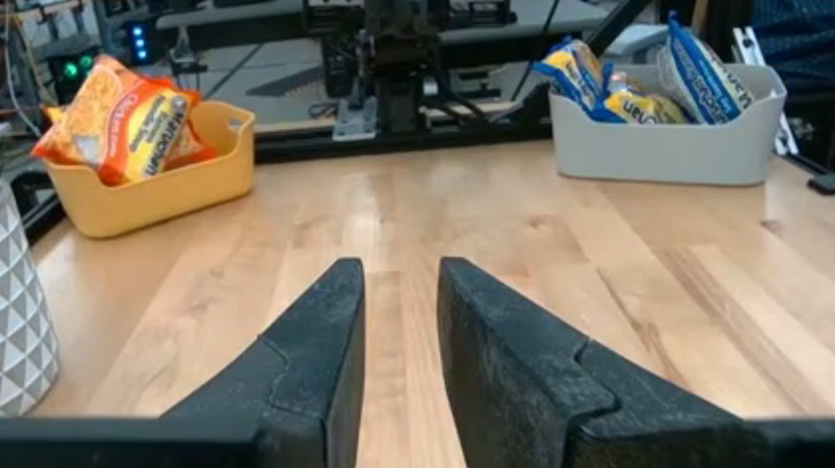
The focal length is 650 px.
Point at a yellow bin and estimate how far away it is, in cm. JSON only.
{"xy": [108, 210], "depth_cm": 59.2}
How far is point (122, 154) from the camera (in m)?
0.60
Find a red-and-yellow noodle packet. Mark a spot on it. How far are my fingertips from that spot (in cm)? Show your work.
Where the fingertips would meet: pixel (406, 298), depth ≈ 11.0 cm
Red-and-yellow noodle packet: pixel (122, 132), depth ≈ 61.0 cm
Forward = object depth - fingertip depth = 61.0 - 11.0 = 50.0 cm
Right of the fingertips ≈ -22.1 cm
Down from the fingertips ≈ -6.9 cm
Total distance = sqrt(forward^2 + right^2 + down^2) = sqrt(50.0^2 + (-22.1)^2 + (-6.9)^2) = 55.1 cm
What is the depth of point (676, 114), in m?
0.60
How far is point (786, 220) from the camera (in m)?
0.49
